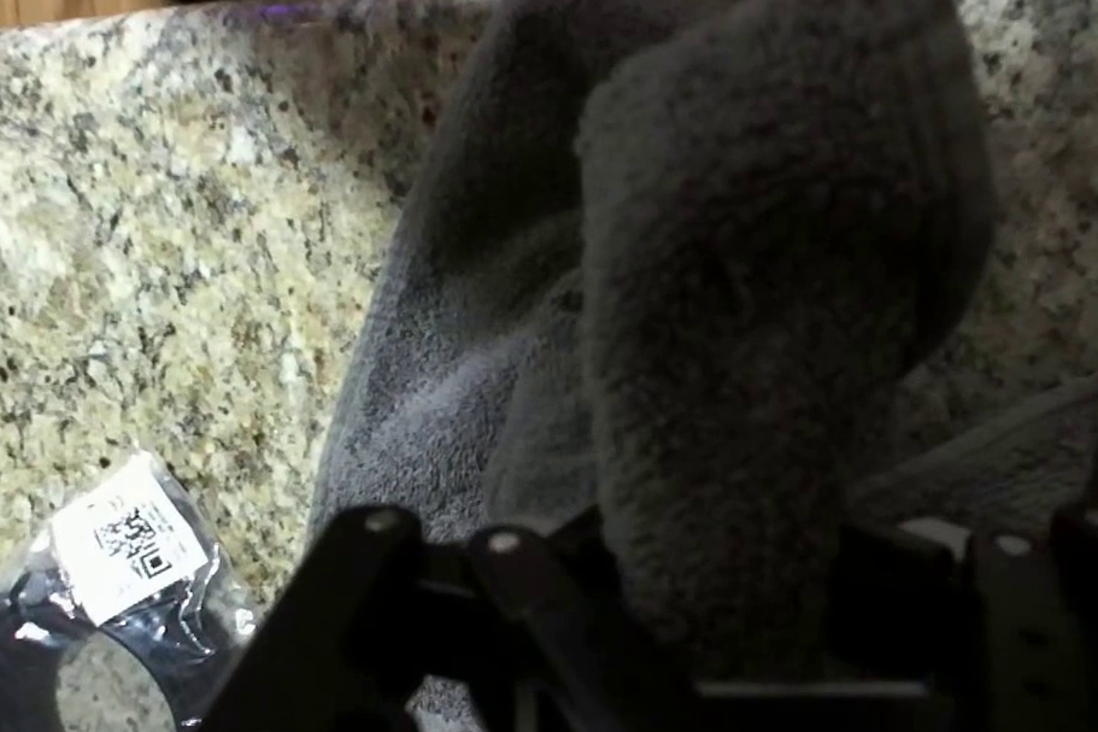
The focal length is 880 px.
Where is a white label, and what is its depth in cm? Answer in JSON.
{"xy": [123, 537], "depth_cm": 35.8}
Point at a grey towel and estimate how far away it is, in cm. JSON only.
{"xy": [691, 235], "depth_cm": 11.5}
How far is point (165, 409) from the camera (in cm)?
35.9
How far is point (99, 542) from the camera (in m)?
0.36
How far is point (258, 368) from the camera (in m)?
0.34
